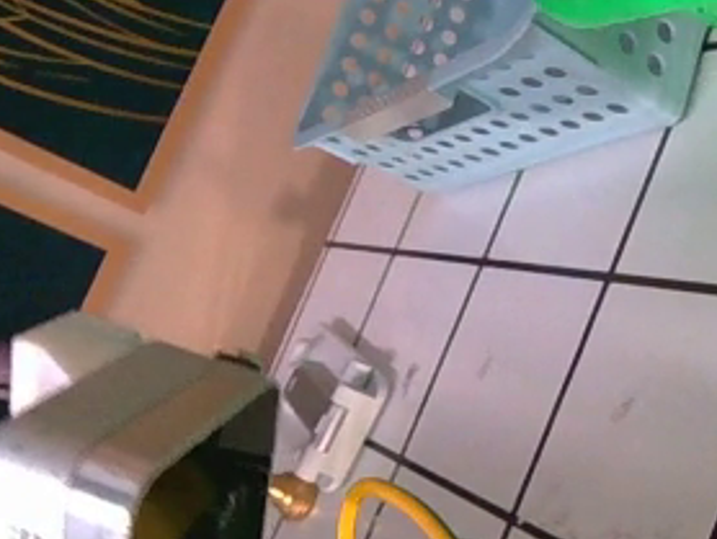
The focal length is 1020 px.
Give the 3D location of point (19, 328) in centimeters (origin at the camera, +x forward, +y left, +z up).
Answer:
(67.9, 21.5, -3.9)

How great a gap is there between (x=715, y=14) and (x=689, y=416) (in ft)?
0.411

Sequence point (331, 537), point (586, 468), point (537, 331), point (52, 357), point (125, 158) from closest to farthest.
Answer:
point (52, 357), point (586, 468), point (537, 331), point (331, 537), point (125, 158)

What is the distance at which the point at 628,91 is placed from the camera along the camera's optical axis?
0.374 m

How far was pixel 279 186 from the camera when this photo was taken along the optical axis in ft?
2.413

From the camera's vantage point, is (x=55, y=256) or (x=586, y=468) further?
(x=55, y=256)

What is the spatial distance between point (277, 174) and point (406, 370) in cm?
27.1

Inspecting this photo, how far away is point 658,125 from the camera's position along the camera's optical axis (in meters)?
0.390

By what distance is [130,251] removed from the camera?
70.2 centimetres

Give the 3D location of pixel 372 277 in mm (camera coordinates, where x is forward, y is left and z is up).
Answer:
(583, -9, -5)

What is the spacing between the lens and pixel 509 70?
38.3cm

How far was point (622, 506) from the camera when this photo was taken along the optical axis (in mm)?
328

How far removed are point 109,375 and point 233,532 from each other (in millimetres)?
33

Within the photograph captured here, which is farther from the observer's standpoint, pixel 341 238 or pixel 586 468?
pixel 341 238

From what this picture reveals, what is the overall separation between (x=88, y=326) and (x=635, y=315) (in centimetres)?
24.0

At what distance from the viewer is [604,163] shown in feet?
1.386

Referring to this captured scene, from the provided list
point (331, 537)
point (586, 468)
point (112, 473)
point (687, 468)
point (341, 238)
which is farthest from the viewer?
point (341, 238)

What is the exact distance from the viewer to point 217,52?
71.6cm

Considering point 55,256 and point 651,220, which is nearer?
point 651,220

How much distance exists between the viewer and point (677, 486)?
0.310 metres

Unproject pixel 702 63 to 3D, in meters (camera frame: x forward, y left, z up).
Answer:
(0.391, -0.135, 0.081)

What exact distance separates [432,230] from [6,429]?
0.412 m

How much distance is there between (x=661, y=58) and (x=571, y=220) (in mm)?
81
